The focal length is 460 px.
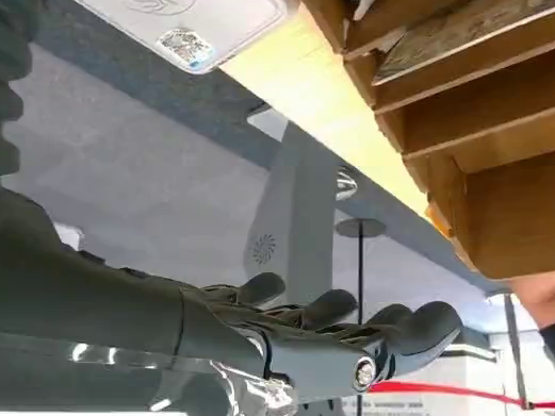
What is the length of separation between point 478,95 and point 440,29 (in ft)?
0.192

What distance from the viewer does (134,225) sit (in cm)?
274.9

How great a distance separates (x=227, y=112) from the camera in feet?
5.437

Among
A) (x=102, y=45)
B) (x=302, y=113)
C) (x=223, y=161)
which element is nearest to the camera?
(x=302, y=113)

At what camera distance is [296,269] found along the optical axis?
1304 millimetres

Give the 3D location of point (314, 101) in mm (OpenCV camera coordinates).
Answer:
(27, -77, 330)

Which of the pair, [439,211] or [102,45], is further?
[102,45]

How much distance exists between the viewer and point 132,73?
1506 mm

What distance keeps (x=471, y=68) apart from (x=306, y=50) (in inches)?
5.72

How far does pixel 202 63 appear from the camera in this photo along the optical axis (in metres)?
0.257

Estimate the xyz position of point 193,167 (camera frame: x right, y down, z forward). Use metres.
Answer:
(-0.361, -0.177, 2.062)

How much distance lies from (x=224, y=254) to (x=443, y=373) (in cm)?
339.2

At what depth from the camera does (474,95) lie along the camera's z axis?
18.3 centimetres

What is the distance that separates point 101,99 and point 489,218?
163.3 centimetres

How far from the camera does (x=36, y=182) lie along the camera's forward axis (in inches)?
90.60

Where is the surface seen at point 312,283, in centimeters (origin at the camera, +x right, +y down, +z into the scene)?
(10.5, 21.9, 133.4)

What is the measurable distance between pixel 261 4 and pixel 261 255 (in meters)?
1.186

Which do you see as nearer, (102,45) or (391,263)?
(102,45)

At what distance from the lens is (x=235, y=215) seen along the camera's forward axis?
99.99 inches

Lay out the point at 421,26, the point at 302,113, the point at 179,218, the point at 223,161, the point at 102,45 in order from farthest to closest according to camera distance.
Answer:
the point at 179,218
the point at 223,161
the point at 102,45
the point at 302,113
the point at 421,26

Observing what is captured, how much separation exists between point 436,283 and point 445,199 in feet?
12.155

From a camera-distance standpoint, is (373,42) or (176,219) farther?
(176,219)

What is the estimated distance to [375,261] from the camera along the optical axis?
10.507ft
